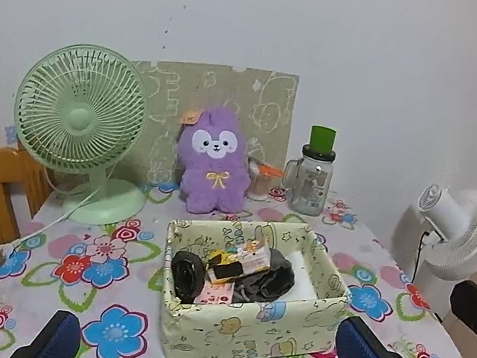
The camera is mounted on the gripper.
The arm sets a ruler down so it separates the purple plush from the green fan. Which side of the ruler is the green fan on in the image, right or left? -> left
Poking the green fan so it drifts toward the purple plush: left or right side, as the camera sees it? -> left
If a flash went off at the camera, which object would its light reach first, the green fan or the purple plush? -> the green fan
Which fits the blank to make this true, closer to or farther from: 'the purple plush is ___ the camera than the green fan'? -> farther from
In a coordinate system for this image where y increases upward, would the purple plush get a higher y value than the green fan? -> no
